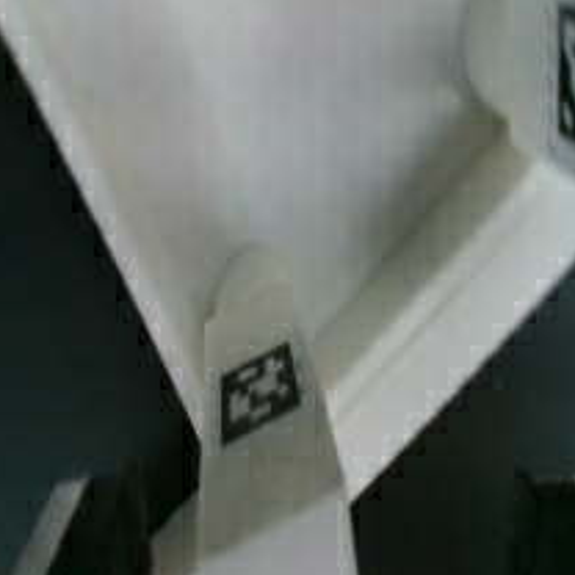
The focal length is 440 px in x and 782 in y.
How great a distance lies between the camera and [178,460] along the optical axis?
0.598ft

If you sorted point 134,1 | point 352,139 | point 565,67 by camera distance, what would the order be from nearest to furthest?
point 565,67 → point 134,1 → point 352,139

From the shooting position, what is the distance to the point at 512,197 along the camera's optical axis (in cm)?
15.3

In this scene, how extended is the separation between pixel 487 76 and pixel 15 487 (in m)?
0.199

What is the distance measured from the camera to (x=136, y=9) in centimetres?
14.6

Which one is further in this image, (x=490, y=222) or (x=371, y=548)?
(x=371, y=548)

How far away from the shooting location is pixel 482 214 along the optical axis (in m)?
0.156

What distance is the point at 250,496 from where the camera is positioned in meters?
0.093

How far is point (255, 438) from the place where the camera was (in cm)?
10.3

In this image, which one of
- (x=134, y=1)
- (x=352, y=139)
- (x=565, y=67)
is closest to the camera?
(x=565, y=67)

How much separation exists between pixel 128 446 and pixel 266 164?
0.085m

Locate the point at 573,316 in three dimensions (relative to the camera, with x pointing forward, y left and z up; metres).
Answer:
(0.199, -0.132, -0.008)

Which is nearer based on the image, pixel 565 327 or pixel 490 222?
pixel 490 222

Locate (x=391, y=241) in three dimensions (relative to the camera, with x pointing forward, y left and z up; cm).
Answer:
(17.7, -4.2, 1.0)

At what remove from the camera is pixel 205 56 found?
153 mm

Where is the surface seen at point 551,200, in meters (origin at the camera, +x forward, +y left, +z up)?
(0.155, -0.095, 0.018)

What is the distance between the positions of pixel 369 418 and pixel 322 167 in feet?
0.184

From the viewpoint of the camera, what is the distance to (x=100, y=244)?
161mm

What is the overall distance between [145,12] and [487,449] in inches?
7.16

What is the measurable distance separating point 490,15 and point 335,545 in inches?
4.79

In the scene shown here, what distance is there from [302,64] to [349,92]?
0.019m

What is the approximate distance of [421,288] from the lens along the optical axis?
15.4 cm
